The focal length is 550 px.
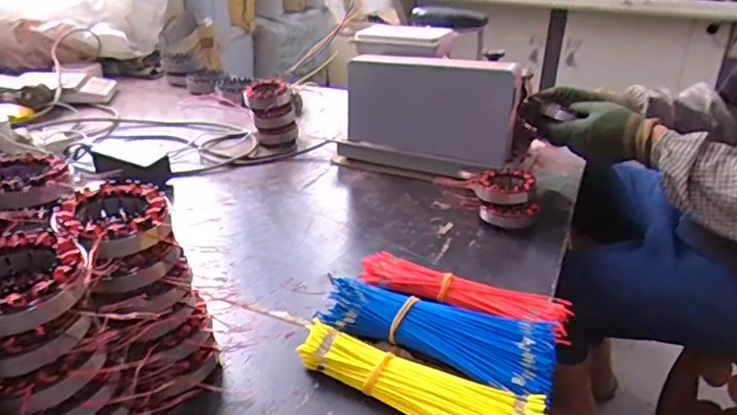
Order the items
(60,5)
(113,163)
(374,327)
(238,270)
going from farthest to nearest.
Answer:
1. (60,5)
2. (113,163)
3. (238,270)
4. (374,327)

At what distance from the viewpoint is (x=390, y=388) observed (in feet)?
1.640

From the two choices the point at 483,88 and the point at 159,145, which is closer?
the point at 483,88

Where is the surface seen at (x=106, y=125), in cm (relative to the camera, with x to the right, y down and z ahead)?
(-55.2, -17.2, 115.9)

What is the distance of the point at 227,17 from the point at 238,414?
6.055 feet

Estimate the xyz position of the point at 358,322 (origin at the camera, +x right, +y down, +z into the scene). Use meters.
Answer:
(-0.011, 0.121, 0.581)

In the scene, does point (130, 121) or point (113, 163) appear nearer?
point (113, 163)

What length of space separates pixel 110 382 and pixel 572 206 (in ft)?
2.284

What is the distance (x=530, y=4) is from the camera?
232.9cm

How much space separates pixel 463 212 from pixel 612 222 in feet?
1.412

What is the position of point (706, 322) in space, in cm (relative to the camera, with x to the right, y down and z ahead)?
(48.1, 16.4, 78.5)

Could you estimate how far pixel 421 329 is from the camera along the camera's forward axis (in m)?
0.559

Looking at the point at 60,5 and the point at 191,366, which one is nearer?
the point at 191,366

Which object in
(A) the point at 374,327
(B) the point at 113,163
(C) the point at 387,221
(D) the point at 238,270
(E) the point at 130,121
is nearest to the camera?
(A) the point at 374,327

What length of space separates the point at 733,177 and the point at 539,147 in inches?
15.38

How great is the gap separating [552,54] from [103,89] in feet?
6.387

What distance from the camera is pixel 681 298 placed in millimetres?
767

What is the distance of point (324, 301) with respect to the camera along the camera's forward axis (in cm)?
64.1

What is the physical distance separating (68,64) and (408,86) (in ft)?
3.318

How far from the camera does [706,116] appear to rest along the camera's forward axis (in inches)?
37.81

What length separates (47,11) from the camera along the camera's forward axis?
163.5 centimetres

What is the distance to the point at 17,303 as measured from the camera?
0.351 metres

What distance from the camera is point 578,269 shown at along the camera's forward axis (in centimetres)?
78.7
